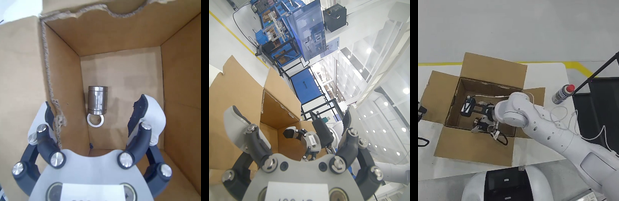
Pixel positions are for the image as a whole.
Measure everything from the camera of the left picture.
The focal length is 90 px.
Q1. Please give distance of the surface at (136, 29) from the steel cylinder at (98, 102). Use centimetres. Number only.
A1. 16.0

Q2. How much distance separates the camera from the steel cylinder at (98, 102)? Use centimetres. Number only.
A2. 21.4

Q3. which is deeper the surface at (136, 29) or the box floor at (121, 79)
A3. box floor at (121, 79)

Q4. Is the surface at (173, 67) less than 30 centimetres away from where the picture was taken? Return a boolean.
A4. true

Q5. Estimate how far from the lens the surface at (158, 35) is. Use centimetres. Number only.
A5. 17.7

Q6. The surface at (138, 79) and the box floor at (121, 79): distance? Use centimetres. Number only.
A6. 4.6

